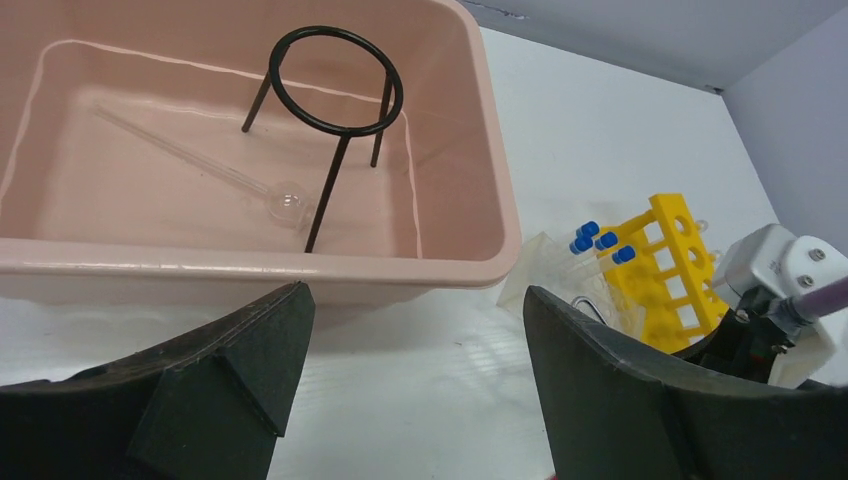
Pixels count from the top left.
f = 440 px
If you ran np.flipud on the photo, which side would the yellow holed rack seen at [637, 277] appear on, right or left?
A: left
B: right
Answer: B
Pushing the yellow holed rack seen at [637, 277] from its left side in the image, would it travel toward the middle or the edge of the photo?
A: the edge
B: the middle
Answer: A
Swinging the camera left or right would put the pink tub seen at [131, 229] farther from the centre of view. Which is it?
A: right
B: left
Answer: A
